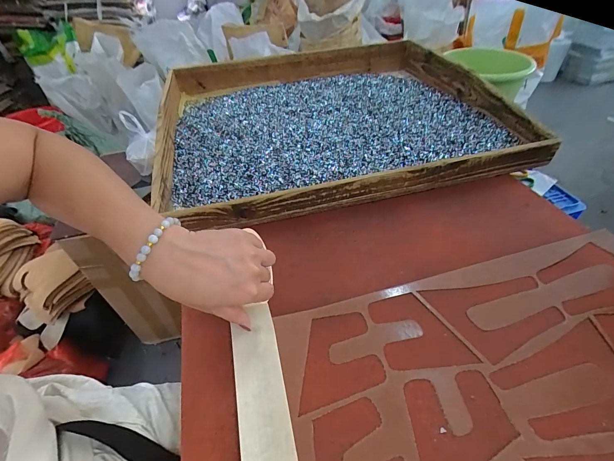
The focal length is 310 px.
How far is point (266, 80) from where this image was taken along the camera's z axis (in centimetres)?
92.5

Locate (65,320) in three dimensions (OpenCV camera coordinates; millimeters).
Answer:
(-741, 275, 945)

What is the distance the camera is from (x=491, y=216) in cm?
48.2

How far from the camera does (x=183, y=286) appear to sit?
273 millimetres

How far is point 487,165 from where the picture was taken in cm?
54.0

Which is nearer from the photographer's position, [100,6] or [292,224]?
[292,224]

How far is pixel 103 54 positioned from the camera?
1.89m

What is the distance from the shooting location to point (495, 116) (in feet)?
2.17

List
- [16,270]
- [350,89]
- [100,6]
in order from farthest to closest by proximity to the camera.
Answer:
[100,6] > [16,270] > [350,89]

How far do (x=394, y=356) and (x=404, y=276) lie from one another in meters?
0.12

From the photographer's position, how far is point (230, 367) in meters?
0.34

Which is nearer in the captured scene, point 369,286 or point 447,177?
point 369,286

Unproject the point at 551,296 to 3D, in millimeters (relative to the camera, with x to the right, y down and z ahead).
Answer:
(302, 81, 380)

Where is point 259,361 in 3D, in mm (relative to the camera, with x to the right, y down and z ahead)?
(-52, 143, 336)

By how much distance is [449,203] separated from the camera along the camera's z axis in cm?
50.2

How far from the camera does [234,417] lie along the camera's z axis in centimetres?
30.6

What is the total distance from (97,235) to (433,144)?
58.0 cm

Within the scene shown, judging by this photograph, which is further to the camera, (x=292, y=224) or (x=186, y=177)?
(x=186, y=177)

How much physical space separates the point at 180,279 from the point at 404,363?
0.25m

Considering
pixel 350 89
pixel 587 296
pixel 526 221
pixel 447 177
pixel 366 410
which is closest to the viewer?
pixel 366 410

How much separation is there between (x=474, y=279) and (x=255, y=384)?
303 mm

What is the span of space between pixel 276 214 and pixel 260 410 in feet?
0.93

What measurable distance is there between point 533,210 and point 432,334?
307mm
